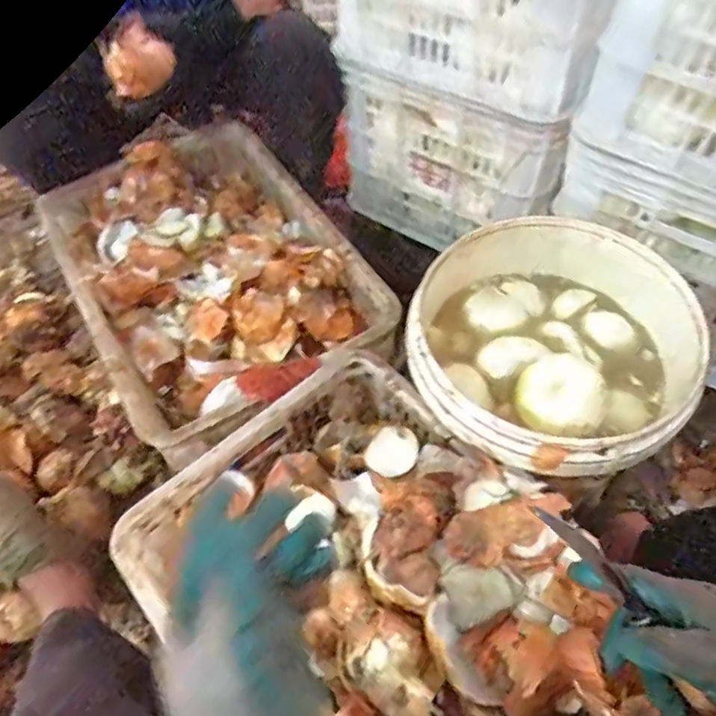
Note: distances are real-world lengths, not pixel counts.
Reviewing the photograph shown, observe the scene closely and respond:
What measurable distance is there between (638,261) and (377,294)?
0.326 m

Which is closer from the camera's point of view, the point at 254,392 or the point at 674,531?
the point at 254,392

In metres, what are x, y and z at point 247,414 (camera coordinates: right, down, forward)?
(-0.135, 0.069, 0.711)

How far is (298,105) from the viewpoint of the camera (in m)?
0.924

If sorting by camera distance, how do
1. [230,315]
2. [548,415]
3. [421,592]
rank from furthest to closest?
[230,315], [548,415], [421,592]

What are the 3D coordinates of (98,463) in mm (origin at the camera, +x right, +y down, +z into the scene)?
(-382, 156, 856)

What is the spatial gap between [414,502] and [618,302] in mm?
391

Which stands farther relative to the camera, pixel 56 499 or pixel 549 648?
pixel 56 499

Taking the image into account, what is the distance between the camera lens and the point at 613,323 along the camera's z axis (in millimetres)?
745

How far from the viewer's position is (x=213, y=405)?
0.765m

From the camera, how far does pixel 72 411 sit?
0.904 meters

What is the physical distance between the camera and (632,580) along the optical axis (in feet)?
1.470

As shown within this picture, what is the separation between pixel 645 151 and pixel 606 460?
1.110ft

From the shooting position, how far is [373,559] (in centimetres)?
56.6

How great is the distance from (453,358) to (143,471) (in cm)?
49.9

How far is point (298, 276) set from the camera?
0.841 metres

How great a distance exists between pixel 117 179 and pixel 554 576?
0.854m

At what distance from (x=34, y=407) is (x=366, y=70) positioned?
2.300 feet

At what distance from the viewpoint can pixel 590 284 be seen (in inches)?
29.88

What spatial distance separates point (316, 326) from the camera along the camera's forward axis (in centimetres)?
82.8

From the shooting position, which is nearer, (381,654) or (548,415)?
(381,654)

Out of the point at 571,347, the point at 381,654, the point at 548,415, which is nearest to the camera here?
the point at 381,654

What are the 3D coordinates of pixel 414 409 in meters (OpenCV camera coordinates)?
(0.064, 0.059, 0.661)
